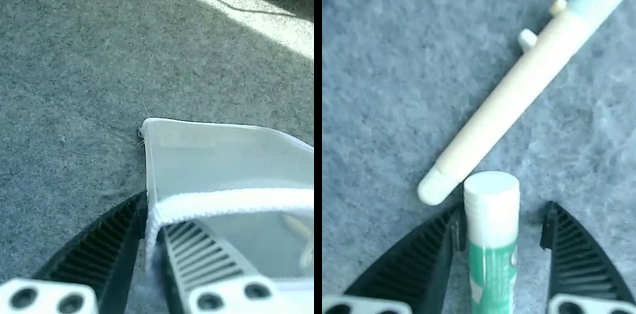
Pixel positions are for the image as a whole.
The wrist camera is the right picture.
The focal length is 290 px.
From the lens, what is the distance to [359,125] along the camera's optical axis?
0.110 m

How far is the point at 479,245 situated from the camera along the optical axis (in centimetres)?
10.6

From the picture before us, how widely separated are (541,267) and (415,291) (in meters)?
0.068

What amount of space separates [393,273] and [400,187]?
0.039 m

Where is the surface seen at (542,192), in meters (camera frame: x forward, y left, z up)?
(0.116, -0.025, -0.014)

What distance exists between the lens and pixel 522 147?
0.359ft

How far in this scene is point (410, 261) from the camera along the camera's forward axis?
9.3 centimetres

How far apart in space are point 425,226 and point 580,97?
72 mm

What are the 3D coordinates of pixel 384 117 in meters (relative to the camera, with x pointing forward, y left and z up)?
(0.108, 0.034, 0.014)

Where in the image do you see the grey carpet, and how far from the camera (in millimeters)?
[355,130], 110 millimeters

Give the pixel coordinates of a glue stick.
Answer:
(492, 196)

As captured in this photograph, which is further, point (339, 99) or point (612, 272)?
point (339, 99)

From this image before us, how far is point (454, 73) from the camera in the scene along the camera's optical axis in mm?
101

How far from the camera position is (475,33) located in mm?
96

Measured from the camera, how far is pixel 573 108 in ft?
0.339

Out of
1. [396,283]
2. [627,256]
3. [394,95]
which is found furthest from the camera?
[627,256]

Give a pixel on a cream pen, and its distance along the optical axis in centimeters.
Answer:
(512,105), 9.4 centimeters

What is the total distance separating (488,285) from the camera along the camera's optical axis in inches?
4.39

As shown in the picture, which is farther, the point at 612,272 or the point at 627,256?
the point at 627,256

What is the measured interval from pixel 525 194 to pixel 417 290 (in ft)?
0.178
